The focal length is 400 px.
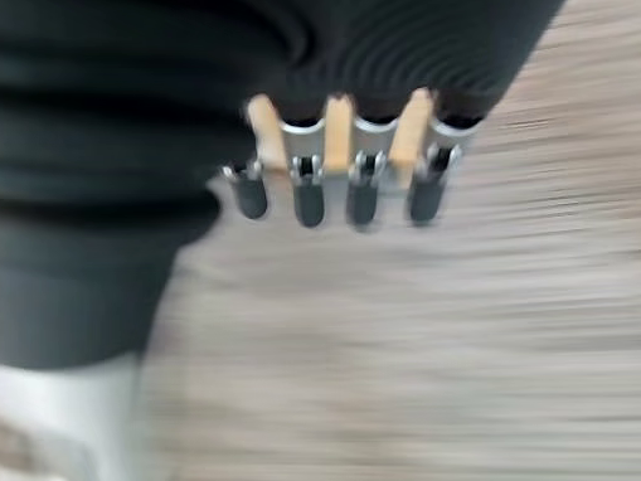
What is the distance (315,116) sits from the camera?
0.402 feet

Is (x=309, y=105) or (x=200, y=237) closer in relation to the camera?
(x=200, y=237)

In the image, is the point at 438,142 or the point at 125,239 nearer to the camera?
the point at 125,239

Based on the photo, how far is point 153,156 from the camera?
0.060m

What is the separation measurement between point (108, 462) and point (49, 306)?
9.8cm

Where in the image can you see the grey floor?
(490, 372)

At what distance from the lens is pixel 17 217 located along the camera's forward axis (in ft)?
0.190

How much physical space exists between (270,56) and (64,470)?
14.9 cm

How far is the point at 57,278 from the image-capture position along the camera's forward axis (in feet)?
0.215

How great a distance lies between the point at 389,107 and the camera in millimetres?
94

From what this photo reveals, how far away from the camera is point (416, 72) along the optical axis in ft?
0.230

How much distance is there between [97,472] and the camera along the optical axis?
13.4 centimetres

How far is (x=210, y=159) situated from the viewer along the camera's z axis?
6.4 cm

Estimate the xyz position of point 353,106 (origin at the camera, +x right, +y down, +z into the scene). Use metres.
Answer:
(0.008, -0.032, 0.100)

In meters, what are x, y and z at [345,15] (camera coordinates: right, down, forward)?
(0.003, -0.030, 0.057)

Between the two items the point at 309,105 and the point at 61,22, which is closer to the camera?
the point at 61,22

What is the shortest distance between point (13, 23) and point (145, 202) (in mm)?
27

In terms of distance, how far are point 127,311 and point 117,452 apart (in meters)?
0.097
